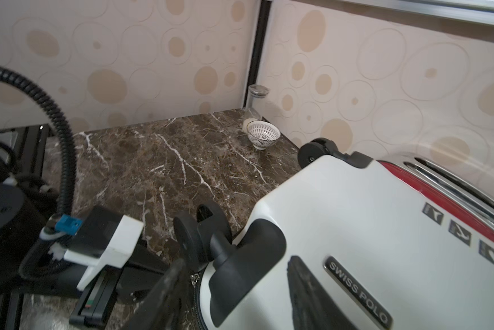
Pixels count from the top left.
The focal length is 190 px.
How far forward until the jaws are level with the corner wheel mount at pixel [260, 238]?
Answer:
It's 61 millimeters.
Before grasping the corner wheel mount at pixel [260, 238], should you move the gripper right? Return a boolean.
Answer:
true
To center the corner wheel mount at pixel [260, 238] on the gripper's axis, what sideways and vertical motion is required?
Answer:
It's 20 millimeters right and 48 millimeters down in the gripper's frame.
